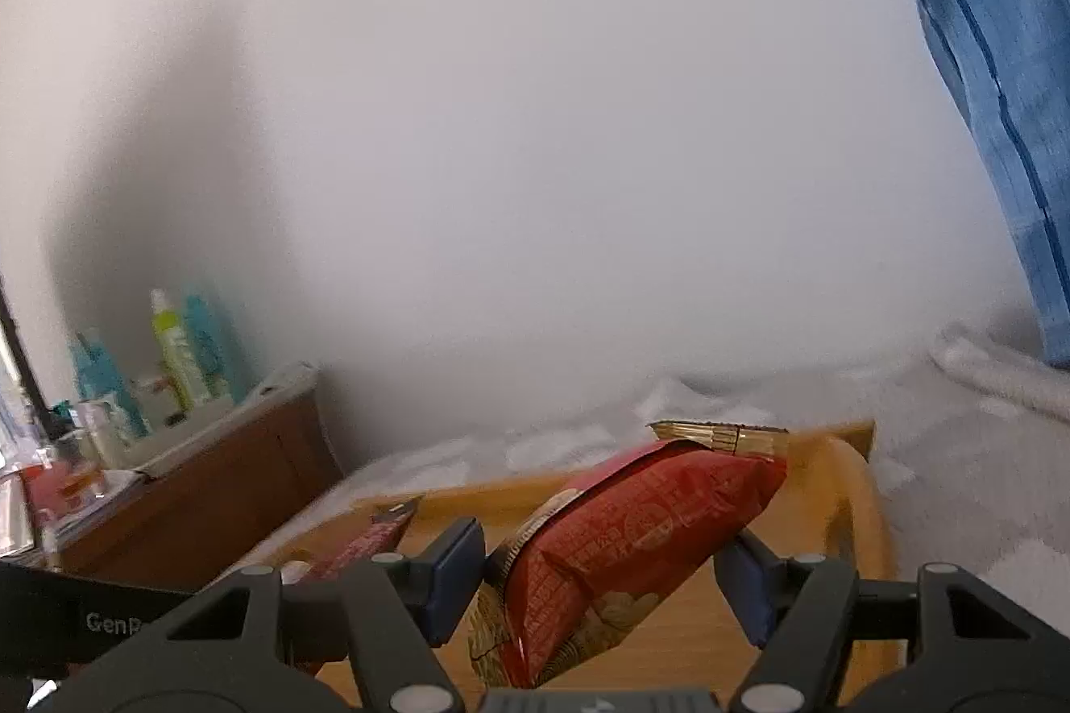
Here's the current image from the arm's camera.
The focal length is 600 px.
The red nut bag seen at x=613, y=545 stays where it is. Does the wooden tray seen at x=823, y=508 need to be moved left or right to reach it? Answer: left
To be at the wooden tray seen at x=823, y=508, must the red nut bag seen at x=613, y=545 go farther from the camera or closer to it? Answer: farther
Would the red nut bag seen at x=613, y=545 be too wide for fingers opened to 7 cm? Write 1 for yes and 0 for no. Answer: 0
